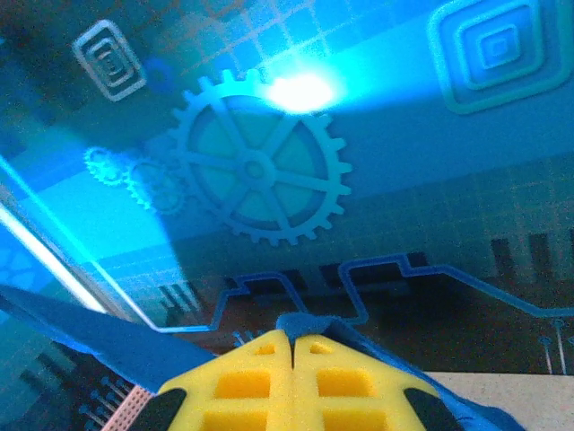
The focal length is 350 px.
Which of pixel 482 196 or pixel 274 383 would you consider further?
pixel 482 196

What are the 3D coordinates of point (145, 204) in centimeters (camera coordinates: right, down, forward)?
(-26.4, -2.8, 64.8)

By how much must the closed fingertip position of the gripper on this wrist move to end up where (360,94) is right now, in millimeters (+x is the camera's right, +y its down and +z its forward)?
(84, -180, 317)

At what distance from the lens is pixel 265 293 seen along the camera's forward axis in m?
0.691

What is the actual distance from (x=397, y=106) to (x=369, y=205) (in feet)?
0.474

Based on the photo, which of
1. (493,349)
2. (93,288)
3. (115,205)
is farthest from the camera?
(93,288)

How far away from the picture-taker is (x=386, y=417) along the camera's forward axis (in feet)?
0.188

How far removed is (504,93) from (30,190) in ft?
2.822

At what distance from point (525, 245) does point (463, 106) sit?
0.210 m

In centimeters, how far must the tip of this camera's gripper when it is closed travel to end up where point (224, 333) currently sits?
78.8

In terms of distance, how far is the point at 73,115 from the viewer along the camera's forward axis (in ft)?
1.881

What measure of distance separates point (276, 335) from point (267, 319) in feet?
2.225

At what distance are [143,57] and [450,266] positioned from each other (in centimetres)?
52.2

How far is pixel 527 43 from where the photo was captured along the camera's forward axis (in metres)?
0.330

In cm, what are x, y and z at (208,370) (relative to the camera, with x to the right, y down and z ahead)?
(-1.6, 3.0, 7.0)

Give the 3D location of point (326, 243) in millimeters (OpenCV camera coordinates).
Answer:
(62, 39, 565)

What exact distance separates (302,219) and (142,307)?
0.562 metres

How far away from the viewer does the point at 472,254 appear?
1.605 ft

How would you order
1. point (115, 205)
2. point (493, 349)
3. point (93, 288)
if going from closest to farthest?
point (493, 349)
point (115, 205)
point (93, 288)

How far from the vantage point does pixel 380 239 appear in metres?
0.525

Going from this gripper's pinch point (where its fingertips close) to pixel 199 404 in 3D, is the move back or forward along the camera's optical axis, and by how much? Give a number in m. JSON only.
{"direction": "back", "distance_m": 0.034}

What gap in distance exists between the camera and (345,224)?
529 mm

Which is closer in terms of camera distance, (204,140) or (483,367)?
(204,140)

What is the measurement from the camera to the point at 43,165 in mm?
674

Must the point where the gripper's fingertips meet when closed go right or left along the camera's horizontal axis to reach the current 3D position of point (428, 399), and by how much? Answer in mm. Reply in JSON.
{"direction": "right", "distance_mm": 23}

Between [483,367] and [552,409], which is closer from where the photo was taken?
[552,409]

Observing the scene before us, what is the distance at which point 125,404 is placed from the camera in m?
0.855
